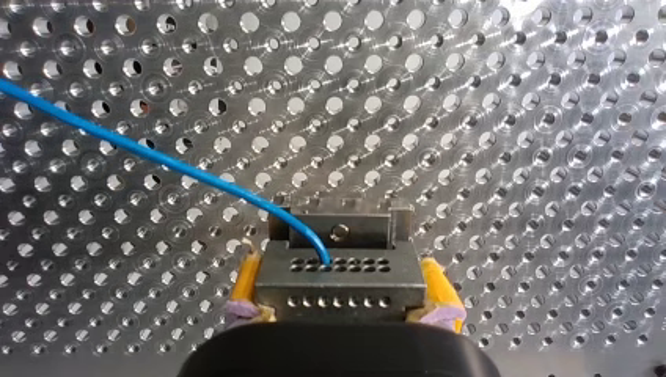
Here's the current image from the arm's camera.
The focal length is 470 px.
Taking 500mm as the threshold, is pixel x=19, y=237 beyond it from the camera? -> nope
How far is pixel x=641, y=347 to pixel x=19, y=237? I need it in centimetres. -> 38.2
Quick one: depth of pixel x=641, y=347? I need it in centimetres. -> 30.0
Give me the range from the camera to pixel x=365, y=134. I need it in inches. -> 9.8
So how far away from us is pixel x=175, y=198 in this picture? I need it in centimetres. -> 26.3
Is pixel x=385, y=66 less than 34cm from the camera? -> yep
